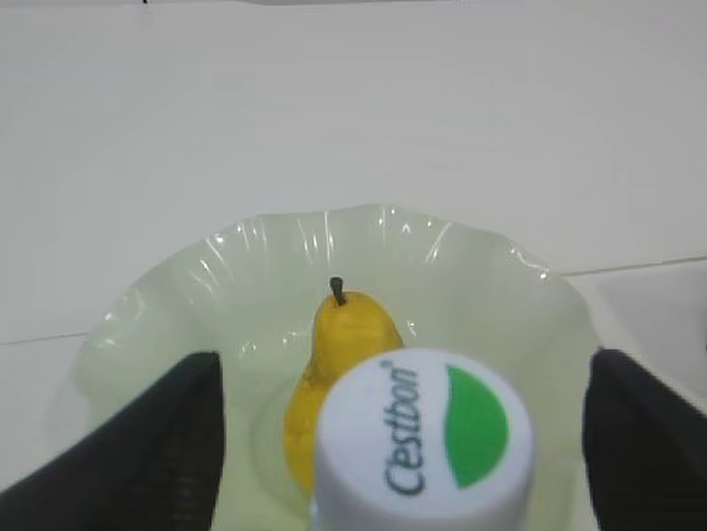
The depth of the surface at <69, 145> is 0.556 m.
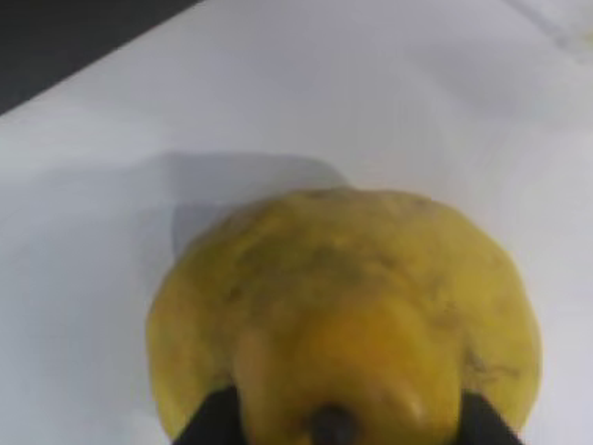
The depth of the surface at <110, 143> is 0.171 m.
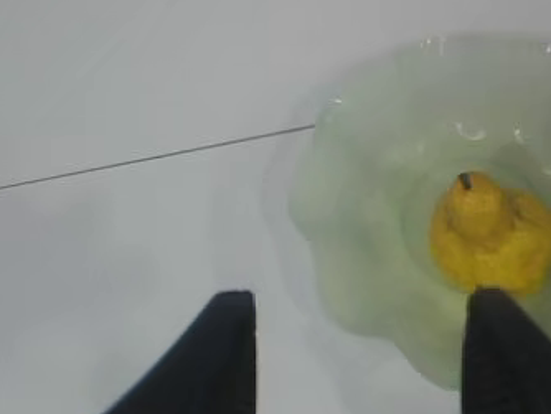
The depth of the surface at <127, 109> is 0.607 m.
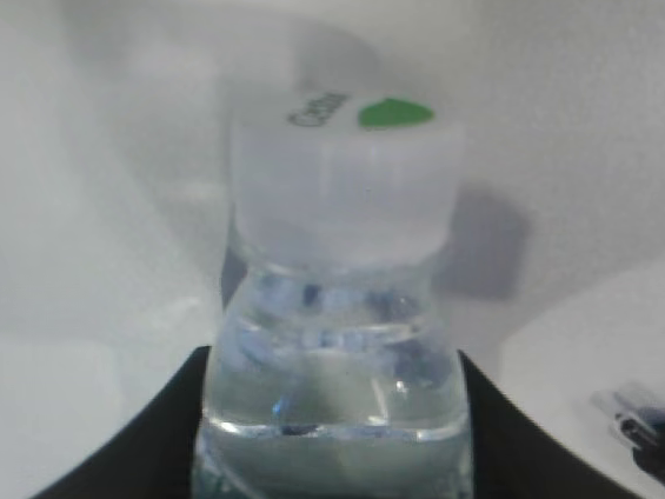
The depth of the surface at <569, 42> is 0.095 m.
